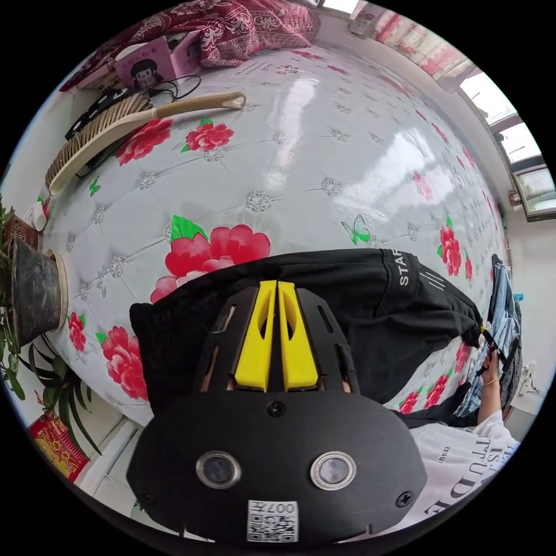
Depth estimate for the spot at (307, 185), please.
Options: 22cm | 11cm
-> 22cm
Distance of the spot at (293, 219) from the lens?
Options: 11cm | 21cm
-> 21cm
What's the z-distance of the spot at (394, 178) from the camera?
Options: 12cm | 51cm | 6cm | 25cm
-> 25cm
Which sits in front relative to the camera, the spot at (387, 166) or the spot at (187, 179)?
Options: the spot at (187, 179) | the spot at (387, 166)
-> the spot at (187, 179)
